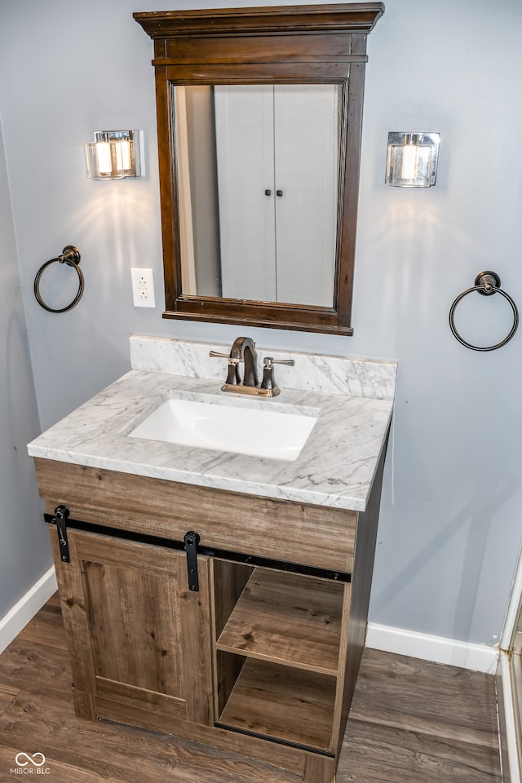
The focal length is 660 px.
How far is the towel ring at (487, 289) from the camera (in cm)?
167.3
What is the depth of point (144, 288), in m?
1.983
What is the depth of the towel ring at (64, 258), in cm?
199.5
